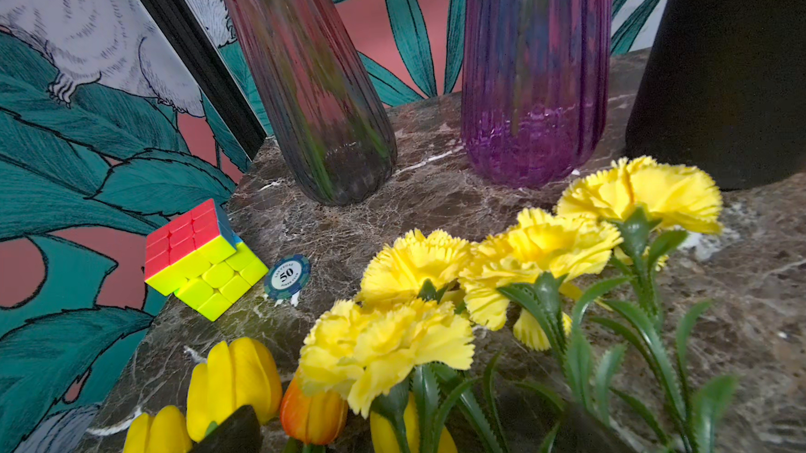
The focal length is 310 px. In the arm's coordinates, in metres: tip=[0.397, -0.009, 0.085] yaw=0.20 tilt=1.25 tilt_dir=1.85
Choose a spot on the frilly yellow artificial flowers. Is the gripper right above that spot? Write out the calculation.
Frilly yellow artificial flowers: pixel (403, 350)
Where the gripper would land: (426, 446)
Gap right in the picture ≈ 0.000 m
Gap up in the picture ≈ 0.020 m
Picture right, in the arm's axes = (cos(yaw), sin(yaw)) = (cos(0.20), sin(0.20)) = (0.980, 0.199)
Picture up, in the arm's axes = (-sin(yaw), cos(yaw)) = (-0.199, 0.980)
Move = gap right · picture right + gap up · picture up = 0.000 · (0.980, 0.199) + 0.020 · (-0.199, 0.980) = (-0.004, 0.020) m
Target = tip + move = (0.397, -0.009) + (-0.004, 0.020) = (0.393, 0.011) m
Length of the move = √((-0.004)² + 0.020²) = 0.02040 m
Lined up (within 0.02 m)? 0.02040 ≥ 0.02, so no
